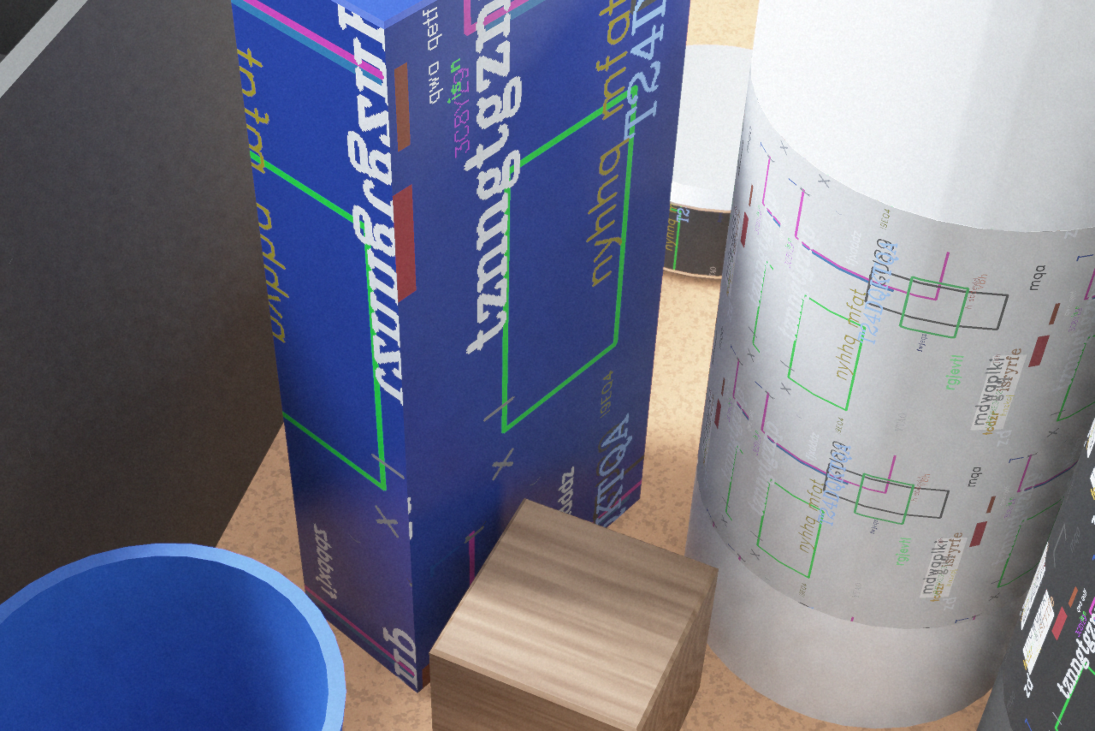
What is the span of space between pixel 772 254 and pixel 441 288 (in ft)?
0.212

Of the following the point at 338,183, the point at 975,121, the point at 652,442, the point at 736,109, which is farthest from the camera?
the point at 736,109

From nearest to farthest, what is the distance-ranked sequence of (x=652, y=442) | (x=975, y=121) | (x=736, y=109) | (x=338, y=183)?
(x=975, y=121)
(x=338, y=183)
(x=652, y=442)
(x=736, y=109)

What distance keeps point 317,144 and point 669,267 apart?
0.221 metres

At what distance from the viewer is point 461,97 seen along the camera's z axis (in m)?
0.289

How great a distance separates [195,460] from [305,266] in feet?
0.318

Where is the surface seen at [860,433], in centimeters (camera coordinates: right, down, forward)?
(6.2, 1.4, 32.6)

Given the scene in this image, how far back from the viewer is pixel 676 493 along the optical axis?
0.444m

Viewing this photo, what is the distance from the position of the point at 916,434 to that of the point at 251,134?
0.141 metres

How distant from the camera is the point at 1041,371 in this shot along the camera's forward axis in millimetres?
310

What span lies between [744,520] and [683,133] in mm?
171

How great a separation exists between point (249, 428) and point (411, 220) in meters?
0.153

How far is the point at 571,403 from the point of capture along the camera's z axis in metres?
0.381

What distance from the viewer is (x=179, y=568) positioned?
0.306m

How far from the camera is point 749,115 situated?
1.040ft

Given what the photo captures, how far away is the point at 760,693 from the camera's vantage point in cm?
39.9

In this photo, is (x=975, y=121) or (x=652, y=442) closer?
(x=975, y=121)

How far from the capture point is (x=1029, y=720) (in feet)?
1.106

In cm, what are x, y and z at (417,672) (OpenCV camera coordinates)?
(-3.1, 7.3, 38.9)

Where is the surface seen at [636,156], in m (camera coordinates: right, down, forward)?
(0.019, -0.044, 0.347)

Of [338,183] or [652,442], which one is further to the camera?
[652,442]

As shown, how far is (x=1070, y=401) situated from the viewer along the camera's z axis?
1.051ft
